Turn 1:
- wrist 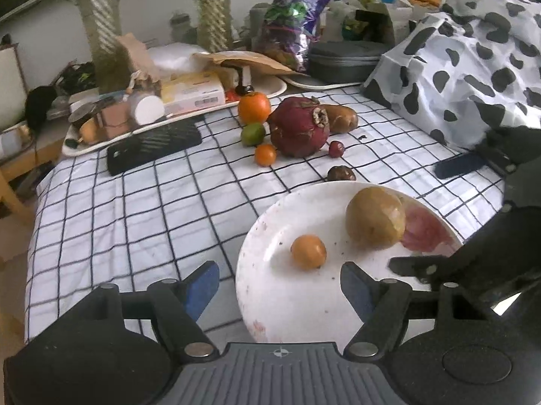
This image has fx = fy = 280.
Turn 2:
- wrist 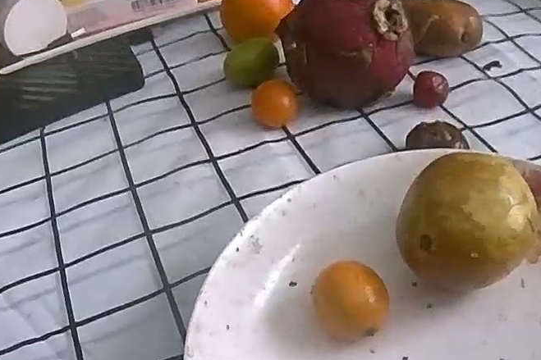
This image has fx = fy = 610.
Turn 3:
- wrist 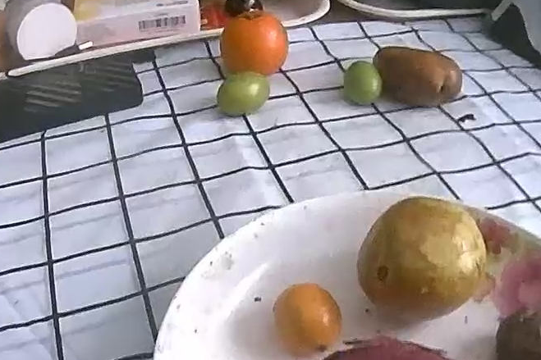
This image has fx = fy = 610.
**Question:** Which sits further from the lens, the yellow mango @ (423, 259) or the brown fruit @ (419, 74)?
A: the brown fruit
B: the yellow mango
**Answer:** A

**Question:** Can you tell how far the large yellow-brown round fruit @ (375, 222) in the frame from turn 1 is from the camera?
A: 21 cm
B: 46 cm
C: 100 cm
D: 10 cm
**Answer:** A

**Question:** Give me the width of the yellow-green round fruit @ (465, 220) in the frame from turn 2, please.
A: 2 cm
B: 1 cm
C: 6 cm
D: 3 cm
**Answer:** C

